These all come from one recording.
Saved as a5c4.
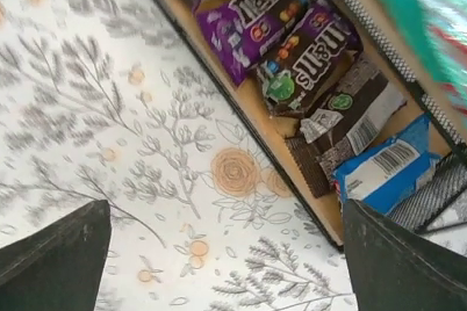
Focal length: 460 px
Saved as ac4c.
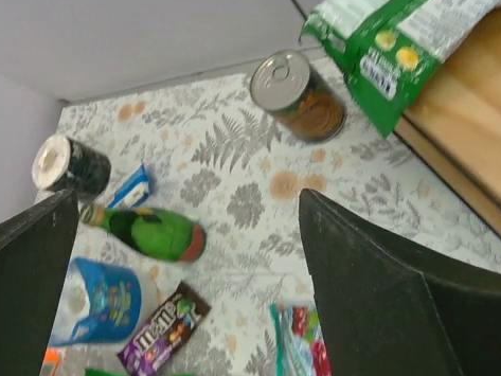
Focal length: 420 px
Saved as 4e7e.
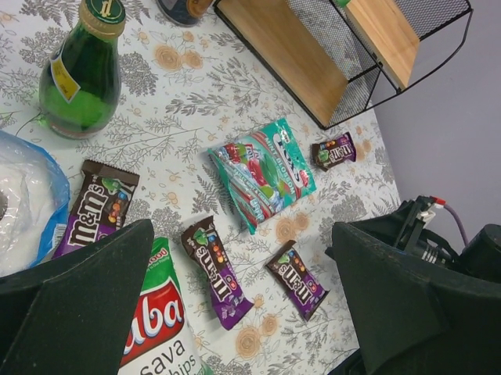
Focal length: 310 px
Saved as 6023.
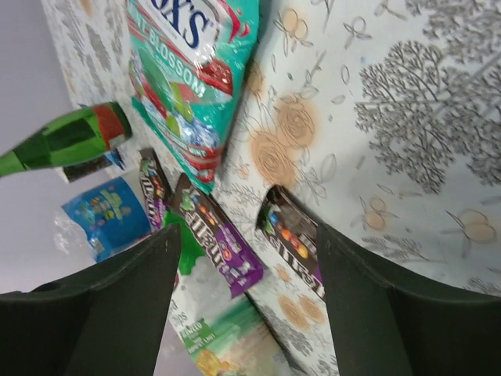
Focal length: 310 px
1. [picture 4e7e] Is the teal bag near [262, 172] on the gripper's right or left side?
right
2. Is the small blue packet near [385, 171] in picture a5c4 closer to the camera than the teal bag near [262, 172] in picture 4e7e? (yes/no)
yes
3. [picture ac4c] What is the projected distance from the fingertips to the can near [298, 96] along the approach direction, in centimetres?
23.9 cm
